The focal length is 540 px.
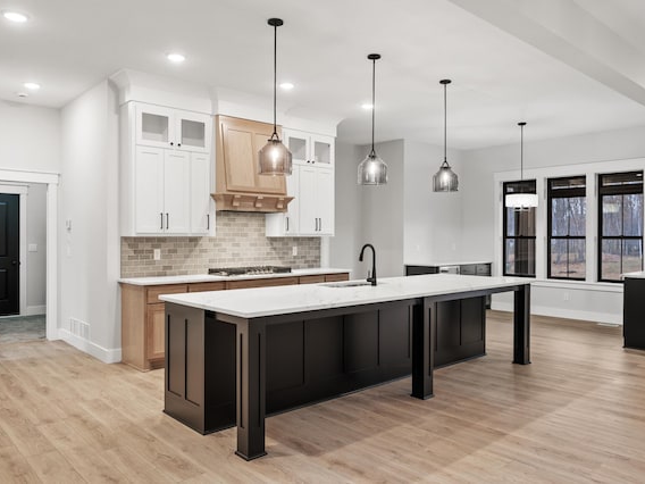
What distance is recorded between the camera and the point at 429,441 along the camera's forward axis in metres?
3.29

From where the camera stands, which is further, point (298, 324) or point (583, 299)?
point (583, 299)

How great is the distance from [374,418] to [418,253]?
5.27m

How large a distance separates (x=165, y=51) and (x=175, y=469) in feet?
11.1

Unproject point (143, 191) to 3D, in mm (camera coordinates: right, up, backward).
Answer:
(-1771, 501, -5387)

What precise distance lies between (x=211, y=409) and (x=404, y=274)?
17.8 feet

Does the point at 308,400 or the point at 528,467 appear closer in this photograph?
the point at 528,467

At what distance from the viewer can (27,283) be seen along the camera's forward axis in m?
8.89

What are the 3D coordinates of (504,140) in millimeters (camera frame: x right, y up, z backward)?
(2927, 1630, -8555)

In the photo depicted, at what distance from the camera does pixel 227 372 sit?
3581mm

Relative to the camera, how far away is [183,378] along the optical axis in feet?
11.9

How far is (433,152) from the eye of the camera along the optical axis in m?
9.03

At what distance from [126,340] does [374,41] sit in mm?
3642

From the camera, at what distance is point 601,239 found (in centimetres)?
799

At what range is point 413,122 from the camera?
24.0 feet

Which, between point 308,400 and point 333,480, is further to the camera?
point 308,400

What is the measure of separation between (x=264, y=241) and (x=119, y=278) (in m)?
1.87

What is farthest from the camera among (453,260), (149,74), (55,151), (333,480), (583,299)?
(453,260)

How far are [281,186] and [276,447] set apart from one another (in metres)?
3.63

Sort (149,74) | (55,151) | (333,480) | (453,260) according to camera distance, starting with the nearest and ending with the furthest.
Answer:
(333,480) < (149,74) < (55,151) < (453,260)

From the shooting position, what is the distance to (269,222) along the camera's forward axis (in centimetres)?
670

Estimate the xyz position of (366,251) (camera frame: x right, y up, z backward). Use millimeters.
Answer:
(737, -162, -9014)

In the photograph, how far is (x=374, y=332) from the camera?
14.5 feet
